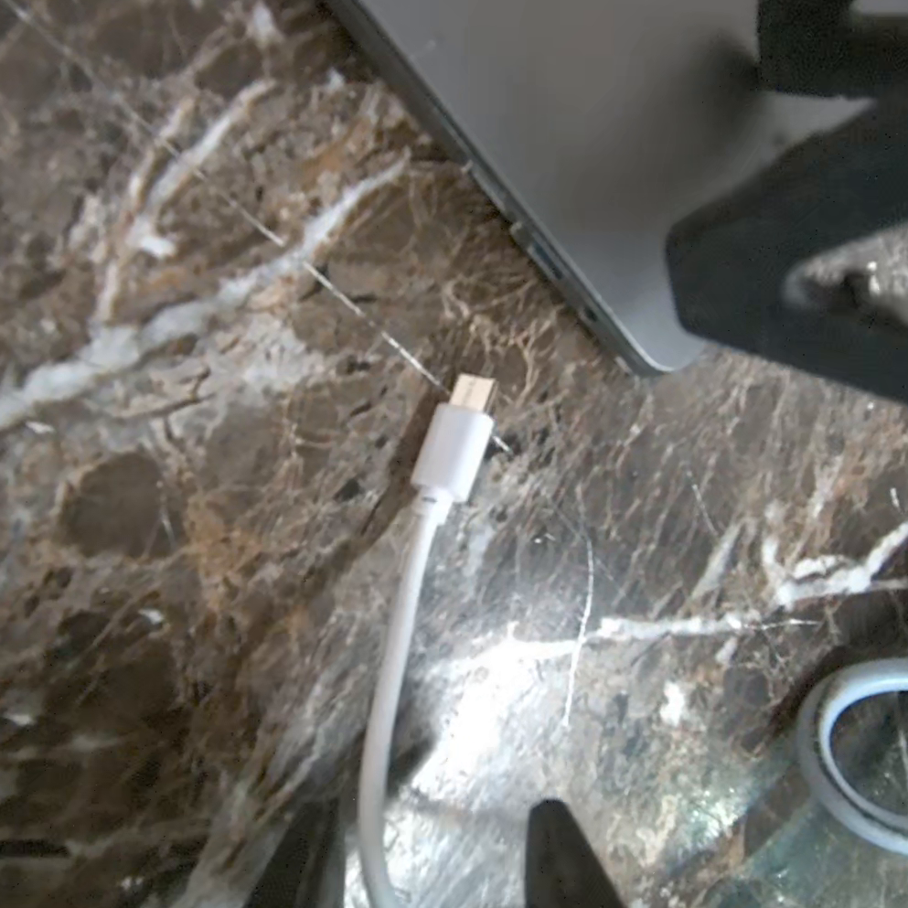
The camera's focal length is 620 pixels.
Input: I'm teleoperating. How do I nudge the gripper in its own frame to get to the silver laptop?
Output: Right: 2.5 centimetres / up: 10.3 centimetres / forward: 7.0 centimetres.
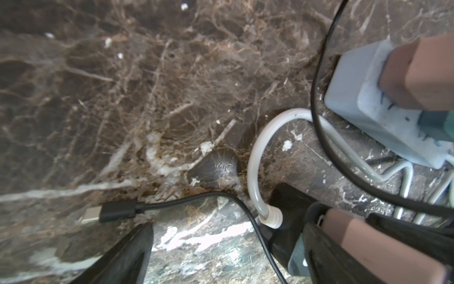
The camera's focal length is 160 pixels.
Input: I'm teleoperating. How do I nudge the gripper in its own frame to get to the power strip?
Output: Right: 8.5 centimetres / up: 6.5 centimetres / forward: 4.1 centimetres.
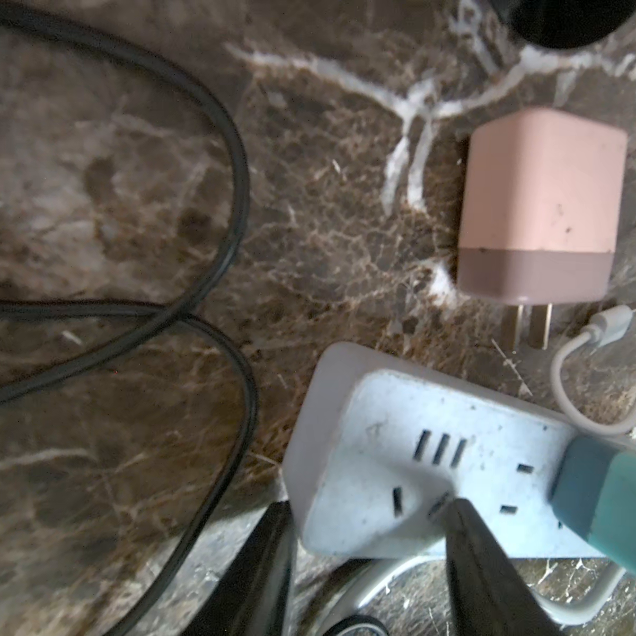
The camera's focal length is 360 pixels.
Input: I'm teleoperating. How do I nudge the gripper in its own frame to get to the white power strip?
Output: Right: 0.9 centimetres / up: 2.6 centimetres / forward: 0.0 centimetres.
